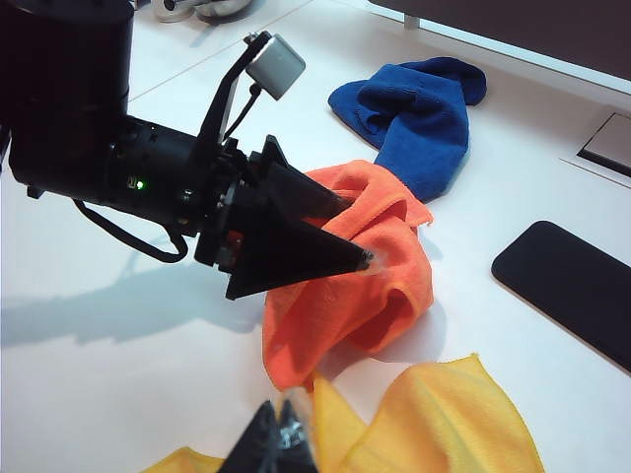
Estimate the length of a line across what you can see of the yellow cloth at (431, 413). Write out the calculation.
Actual size ≈ 13.7 cm
Endpoints: (314, 413), (519, 413)
Apparent size = 519 - 314 = 205 px
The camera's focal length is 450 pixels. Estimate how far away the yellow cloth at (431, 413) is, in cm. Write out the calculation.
Depth = focal length · actual size / apparent size = 450 · 13.7 / 205 = 30.1 cm
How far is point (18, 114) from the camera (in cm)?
22.1
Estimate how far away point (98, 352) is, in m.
0.385
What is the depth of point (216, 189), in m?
0.258
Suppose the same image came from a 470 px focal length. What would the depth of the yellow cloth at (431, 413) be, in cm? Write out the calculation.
Depth = focal length · actual size / apparent size = 470 · 13.7 / 205 = 31.4 cm
